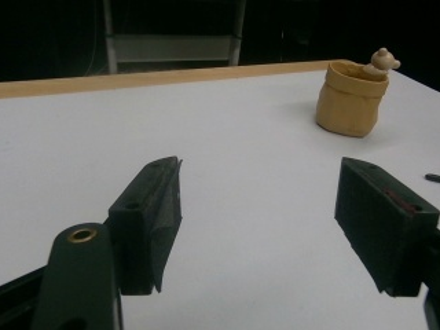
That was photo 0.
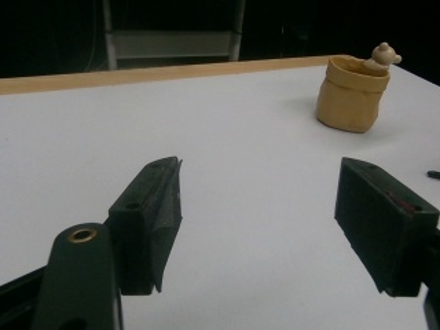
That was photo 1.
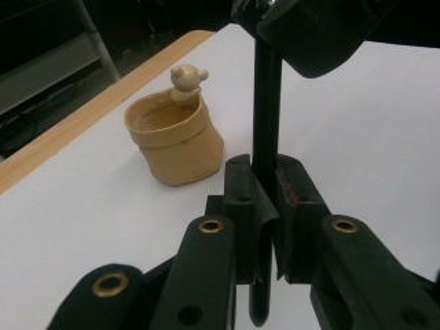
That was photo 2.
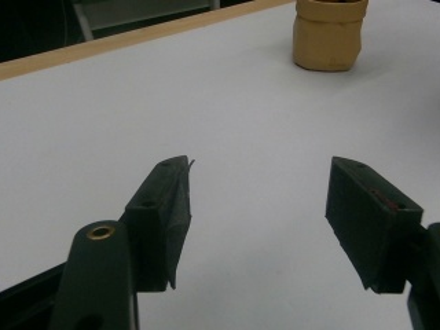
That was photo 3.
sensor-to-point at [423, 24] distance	44.9 cm
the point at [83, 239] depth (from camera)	6.8 cm
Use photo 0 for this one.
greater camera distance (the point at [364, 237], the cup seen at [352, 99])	the cup seen at [352, 99]
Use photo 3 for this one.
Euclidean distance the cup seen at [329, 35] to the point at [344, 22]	1.9 cm
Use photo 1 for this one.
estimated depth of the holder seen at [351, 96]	36.0 cm
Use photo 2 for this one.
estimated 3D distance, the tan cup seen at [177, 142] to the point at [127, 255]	11.1 cm
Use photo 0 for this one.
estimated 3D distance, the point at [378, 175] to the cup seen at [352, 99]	31.1 cm
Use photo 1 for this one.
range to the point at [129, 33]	159.4 cm
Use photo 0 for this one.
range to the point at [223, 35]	178.5 cm
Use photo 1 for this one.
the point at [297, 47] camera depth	180.9 cm
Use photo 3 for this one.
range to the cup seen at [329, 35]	32.1 cm
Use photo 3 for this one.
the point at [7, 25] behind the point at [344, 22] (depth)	99.7 cm
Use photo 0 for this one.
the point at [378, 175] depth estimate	8.5 cm
